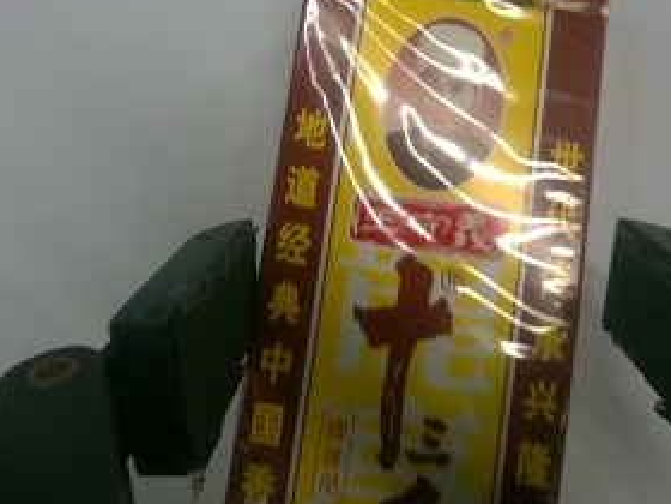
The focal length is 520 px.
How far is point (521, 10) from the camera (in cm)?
10.3
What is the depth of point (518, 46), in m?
0.102
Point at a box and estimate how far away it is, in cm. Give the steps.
Pixel: (403, 409)
Opposite edges: (266, 230), (581, 265)
Apparent size = √((581 − 266)² + (265 − 230)²) = 317 px
Actual size ≈ 5.3 cm
Depth = focal length × actual size / apparent size = 520 × 5.3 / 317 = 8.7 cm
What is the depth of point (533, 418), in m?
0.096
